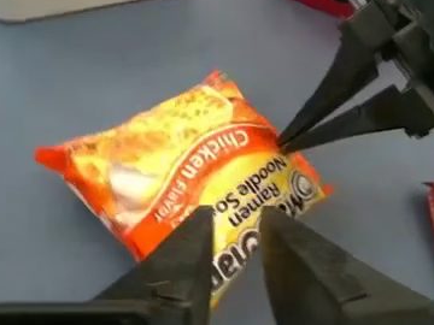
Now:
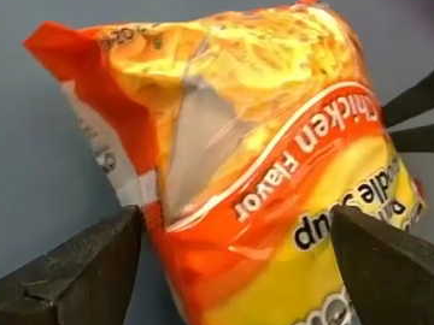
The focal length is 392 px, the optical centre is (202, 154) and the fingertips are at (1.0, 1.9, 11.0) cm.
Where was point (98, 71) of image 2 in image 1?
[69, 167]
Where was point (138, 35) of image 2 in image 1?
[83, 145]
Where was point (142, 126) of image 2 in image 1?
[93, 190]
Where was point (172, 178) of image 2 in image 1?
[116, 210]
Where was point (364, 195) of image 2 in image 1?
[241, 191]
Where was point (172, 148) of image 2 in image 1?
[111, 197]
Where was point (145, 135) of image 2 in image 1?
[94, 195]
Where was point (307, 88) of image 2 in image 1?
[184, 144]
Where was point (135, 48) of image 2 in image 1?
[83, 152]
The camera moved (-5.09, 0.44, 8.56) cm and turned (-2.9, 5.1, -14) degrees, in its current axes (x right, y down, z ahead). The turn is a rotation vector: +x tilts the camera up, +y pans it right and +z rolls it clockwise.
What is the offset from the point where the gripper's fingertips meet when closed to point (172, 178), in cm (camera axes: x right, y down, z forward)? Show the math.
Match in image 1: (116, 210)
Lens distortion: small
With the camera's turn undone = (116, 210) rotated by (2.9, -5.1, 14) degrees = (71, 164)
Disparity in x = 71 - 172 = -101 px
Pixels from centre = 71 - 202 = -131 px
Depth = (focal length * move right - pixels from centre * move ahead) / disparity = (392 * (-5.09) - (-131) * 8.56) / (-101) = (-1995.28 - (-1121.36)) / (-101) = -873.92 / (-101) = 8.7 cm
Right of the camera = (x - centre x) * depth / focal length = (172 - 202) * 8.7 / 392 = -0.7 cm
Down from the camera = (y - centre y) * depth / focal length = (178 - 154) * 8.7 / 392 = 0.5 cm
Offset = (right, down, depth) - fingertips = (-0.7, 0.5, 8.7) - (1.0, 1.9, 11.0) = (-1.7, -1.4, -2.3) cm
If I closed now, would that point be between the fingertips? no
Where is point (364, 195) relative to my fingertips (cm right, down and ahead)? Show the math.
Match in image 1: (241, 191)
Lens distortion: small
With the camera's turn undone = (241, 191) rotated by (2.9, -5.1, 14) degrees = (199, 175)
Disparity in x = 199 - 364 = -165 px
Pixels from centre = 199 - 202 = -3 px
Depth = (focal length * move right - pixels from centre * move ahead) / disparity = (392 * (-5.09) - (-3) * 8.56) / (-165) = (-1995.28 - (-25.68)) / (-165) = -1969.6 / (-165) = 11.9 cm
Right of the camera = (x - centre x) * depth / focal length = (364 - 202) * 11.9 / 392 = 4.9 cm
Down from the camera = (y - centre y) * depth / focal length = (195 - 154) * 11.9 / 392 = 1.2 cm
Offset = (right, down, depth) - fingertips = (4.9, 1.2, 11.9) - (1.0, 1.9, 11.0) = (3.9, -0.7, 0.9) cm
If I closed now, would that point be between the fingertips? maybe
